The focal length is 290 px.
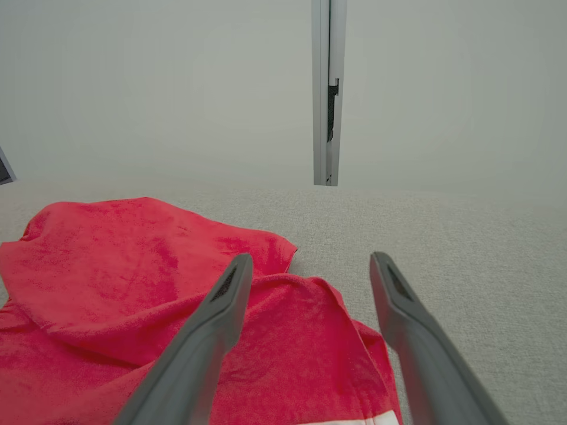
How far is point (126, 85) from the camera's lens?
2.033 feet

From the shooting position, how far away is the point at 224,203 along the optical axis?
38.9 centimetres

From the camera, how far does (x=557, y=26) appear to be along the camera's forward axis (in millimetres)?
425

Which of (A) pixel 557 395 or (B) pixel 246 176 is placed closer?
(A) pixel 557 395

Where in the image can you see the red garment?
(134,289)

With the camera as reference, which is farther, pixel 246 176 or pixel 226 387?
pixel 246 176

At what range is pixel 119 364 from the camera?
7.47 inches

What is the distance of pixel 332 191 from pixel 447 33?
0.349 meters

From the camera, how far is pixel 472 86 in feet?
1.613

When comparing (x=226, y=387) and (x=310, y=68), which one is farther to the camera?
(x=310, y=68)

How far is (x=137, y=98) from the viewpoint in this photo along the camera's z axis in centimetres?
62.9

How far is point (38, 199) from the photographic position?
41.8 centimetres

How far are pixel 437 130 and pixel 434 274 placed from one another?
1.262 ft

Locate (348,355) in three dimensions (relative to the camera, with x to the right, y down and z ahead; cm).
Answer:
(3.9, 8.6, 17.3)

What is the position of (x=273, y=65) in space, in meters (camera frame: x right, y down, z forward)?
(-0.020, -0.276, 0.545)

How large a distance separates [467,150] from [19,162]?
1066mm

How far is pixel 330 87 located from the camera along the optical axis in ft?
1.796

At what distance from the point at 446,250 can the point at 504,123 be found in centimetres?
39.1
